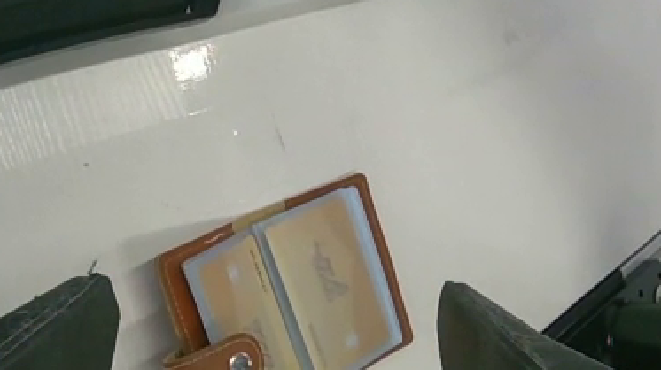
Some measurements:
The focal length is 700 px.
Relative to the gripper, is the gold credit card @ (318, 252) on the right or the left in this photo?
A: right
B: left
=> A
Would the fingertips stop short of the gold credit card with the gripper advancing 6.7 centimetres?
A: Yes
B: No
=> A
